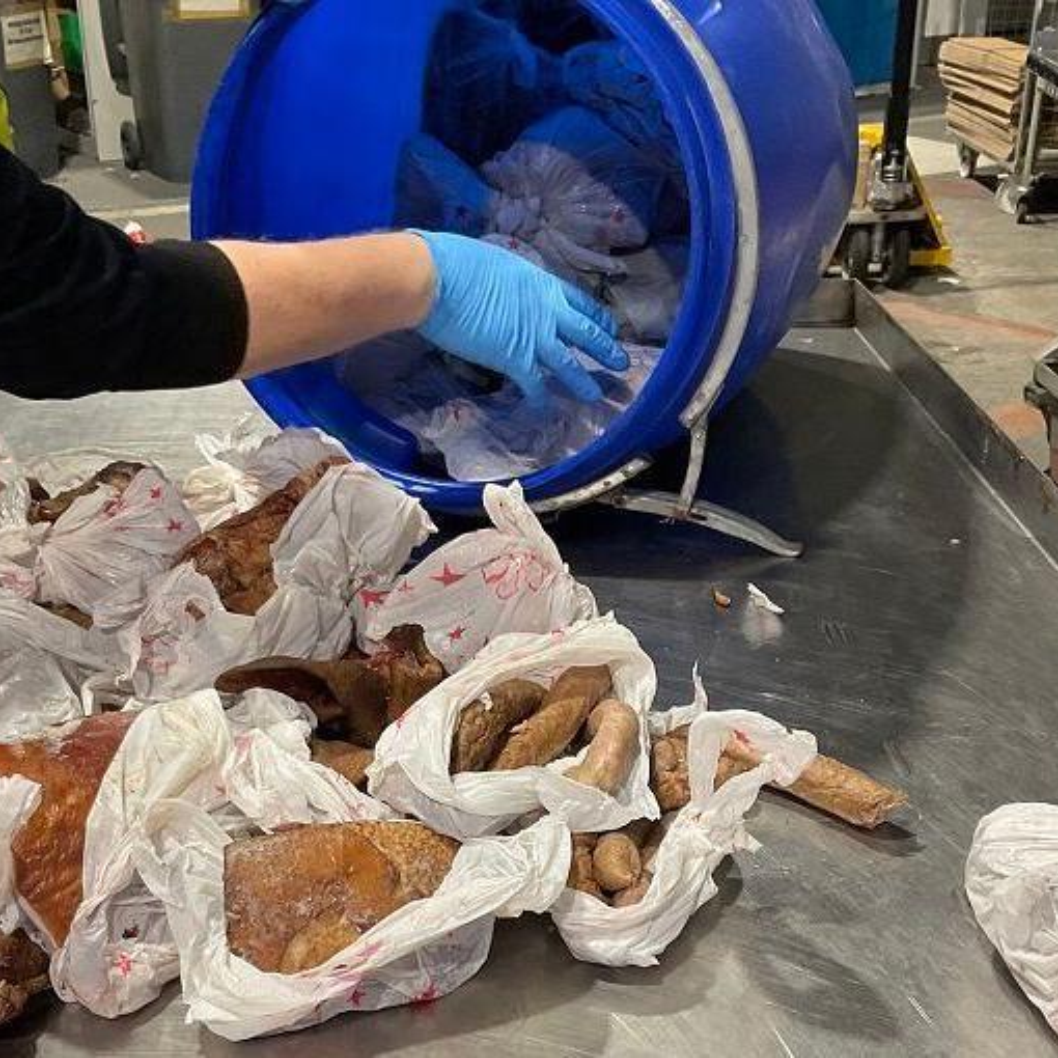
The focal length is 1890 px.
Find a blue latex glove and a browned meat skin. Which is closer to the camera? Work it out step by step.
Blue latex glove: at (517, 318), depth ≈ 141.3 cm
Browned meat skin: at (808, 787), depth ≈ 116.2 cm
Compare the depths: 116.2 < 141.3
Closer: browned meat skin
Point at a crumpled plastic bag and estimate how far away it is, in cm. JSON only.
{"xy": [362, 967], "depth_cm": 99.7}
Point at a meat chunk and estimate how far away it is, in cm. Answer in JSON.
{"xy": [324, 888], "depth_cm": 104.0}
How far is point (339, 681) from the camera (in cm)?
121.9
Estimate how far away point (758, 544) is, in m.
1.482
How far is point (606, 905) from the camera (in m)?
1.061
